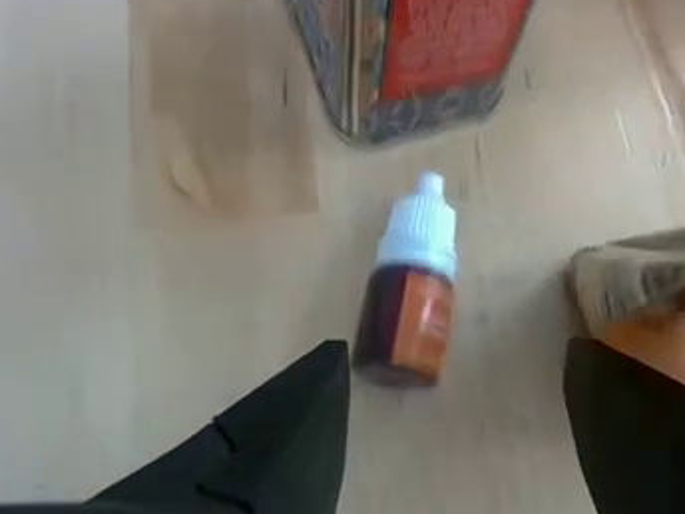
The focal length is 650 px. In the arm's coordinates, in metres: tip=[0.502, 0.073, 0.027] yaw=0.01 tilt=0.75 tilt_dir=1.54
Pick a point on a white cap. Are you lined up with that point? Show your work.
White cap: pixel (419, 232)
Going straight down, the gripper lands at: (453, 410)
Offset right in the picture ≈ -0.009 m
Offset up in the picture ≈ 0.033 m
Picture right, in the arm's axes = (cos(yaw), sin(yaw)) = (cos(0.01), sin(0.01)) = (1.000, 0.010)
Picture up, in the arm's axes = (-sin(yaw), cos(yaw)) = (-0.010, 1.000)
Move = offset right × picture right + offset up × picture up = -0.009 × (1.000, 0.010) + 0.033 × (-0.010, 1.000) = (-0.009, 0.033) m
New position = tip + move = (0.502, 0.073) + (-0.009, 0.033) = (0.493, 0.106) m
Distance to move = √((-0.009)² + 0.033²) = 0.034 m
Lined up (within 0.02 m)? 0.034 ≥ 0.02, so no
